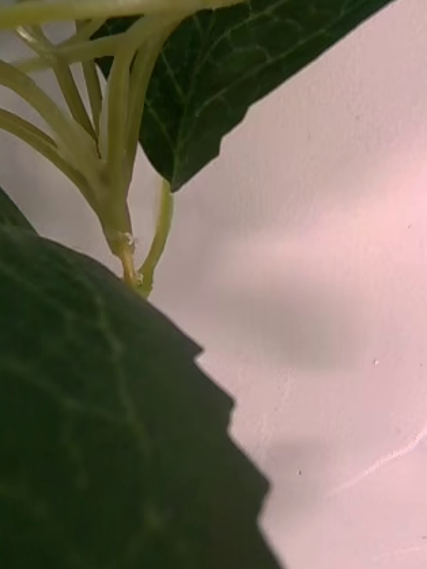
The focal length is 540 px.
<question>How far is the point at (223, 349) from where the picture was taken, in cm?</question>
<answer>12.0cm.</answer>
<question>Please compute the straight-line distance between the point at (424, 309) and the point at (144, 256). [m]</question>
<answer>0.064m.</answer>
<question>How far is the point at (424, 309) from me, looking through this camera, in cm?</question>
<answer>12.2cm.</answer>
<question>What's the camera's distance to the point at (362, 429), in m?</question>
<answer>0.132m.</answer>
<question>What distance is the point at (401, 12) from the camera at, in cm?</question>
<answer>9.9cm.</answer>
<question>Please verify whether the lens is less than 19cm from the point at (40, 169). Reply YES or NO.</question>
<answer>YES.</answer>
